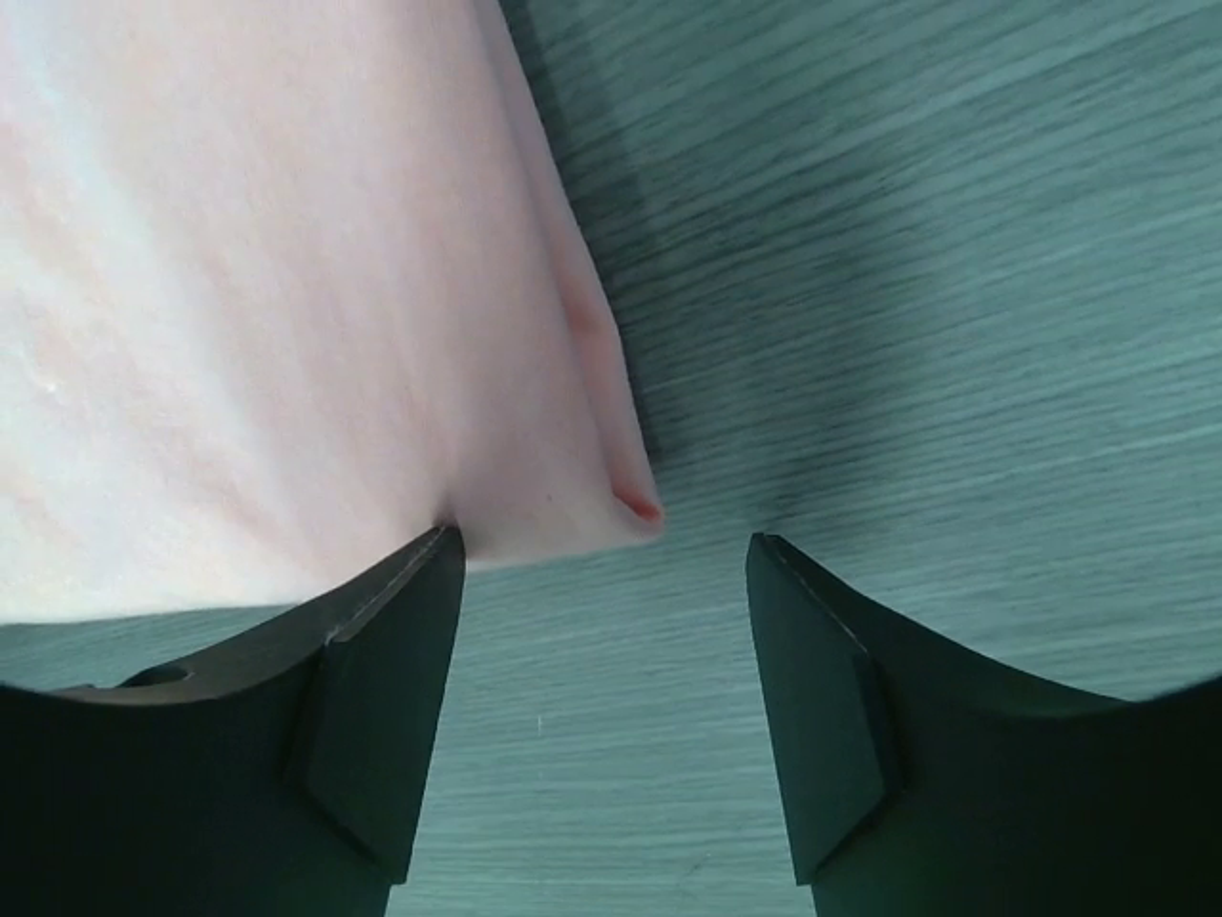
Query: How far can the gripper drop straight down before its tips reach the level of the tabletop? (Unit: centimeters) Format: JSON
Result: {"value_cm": 1.9}
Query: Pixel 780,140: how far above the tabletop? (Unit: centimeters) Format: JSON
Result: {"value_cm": 0.0}
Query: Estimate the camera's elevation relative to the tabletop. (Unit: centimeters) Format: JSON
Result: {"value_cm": 14.0}
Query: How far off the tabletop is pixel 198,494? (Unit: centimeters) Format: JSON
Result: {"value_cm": 1.6}
